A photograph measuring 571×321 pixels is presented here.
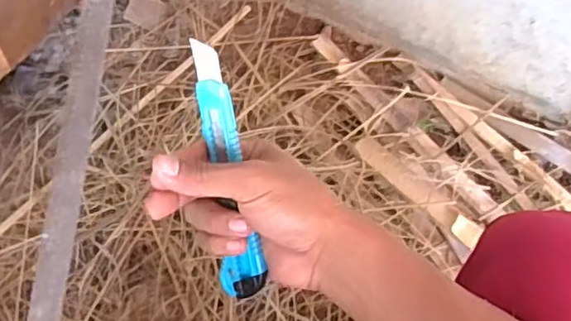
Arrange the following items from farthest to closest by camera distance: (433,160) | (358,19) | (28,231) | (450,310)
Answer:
(358,19), (433,160), (28,231), (450,310)

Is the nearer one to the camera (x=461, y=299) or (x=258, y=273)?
(x=461, y=299)

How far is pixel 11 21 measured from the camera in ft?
2.596

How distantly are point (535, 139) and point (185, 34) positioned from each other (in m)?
0.580

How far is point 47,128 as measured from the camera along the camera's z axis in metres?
0.926

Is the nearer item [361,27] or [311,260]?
[311,260]

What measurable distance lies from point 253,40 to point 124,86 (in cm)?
21.4

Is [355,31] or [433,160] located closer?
[433,160]

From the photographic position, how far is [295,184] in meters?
0.354

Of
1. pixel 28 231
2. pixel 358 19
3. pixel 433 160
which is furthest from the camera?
pixel 358 19

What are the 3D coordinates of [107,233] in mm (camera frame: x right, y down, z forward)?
(-231, 95, 792)

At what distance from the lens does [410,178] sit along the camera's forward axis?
82.9 centimetres

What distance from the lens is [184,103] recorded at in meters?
0.877

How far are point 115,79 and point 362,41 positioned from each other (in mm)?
414

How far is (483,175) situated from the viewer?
868 millimetres

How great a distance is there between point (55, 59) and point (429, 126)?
0.642 meters

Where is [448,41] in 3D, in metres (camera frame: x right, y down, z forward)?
(0.248, -0.180, 0.925)

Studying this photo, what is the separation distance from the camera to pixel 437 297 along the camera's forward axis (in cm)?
34.5

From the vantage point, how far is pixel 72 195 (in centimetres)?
36.2

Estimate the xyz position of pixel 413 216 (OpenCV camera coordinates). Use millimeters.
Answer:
(171, 75, 816)

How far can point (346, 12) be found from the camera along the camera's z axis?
1.013m

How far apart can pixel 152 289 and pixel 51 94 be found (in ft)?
1.419

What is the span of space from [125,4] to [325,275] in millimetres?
808
